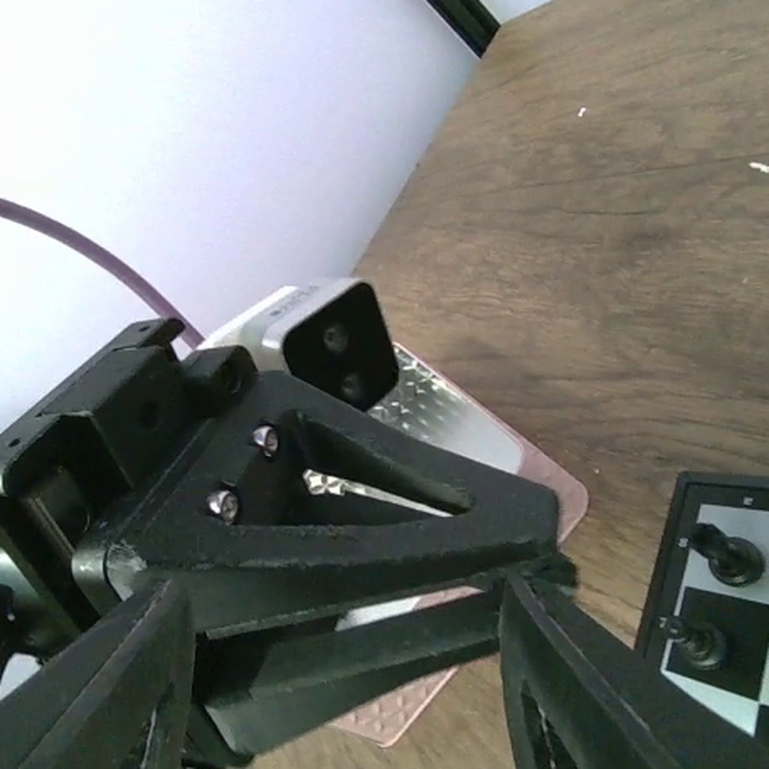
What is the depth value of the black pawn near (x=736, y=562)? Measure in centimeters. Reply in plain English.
It's about 22.4 centimetres away.

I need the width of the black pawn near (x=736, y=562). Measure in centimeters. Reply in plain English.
Somewhere near 1.6 centimetres.

